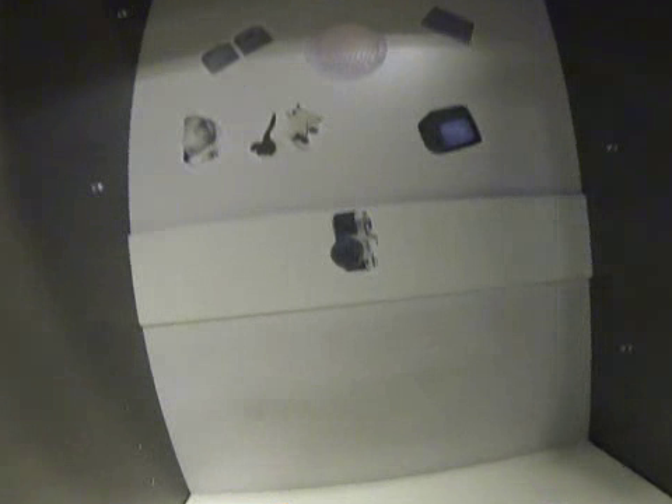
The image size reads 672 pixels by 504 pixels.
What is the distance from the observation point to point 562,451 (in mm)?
314

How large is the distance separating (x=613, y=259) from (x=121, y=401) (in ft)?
1.19

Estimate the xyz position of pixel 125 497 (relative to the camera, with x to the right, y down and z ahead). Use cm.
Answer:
(-13.6, 15.8, 21.2)

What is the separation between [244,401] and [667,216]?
32.5cm

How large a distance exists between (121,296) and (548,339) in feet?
1.04

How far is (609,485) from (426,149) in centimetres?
32.1

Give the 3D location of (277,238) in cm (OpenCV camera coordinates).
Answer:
(-4.1, -1.1, 31.0)

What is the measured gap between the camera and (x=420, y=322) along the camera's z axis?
0.31 m

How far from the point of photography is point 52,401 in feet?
0.59

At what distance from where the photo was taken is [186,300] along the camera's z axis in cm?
30.8

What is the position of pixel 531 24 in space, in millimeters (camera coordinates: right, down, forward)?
(155, -231, 317)

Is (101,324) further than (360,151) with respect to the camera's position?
No

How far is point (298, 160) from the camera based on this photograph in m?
0.31

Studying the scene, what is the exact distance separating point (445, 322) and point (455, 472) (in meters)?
0.14

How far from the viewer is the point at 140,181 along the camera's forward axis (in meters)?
0.31

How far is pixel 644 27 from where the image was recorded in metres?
0.21

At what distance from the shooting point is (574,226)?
31.3cm

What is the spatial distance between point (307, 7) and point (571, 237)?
11.74 inches

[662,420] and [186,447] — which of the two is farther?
[186,447]

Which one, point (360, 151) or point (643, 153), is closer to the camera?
point (643, 153)

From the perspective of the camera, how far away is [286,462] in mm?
312
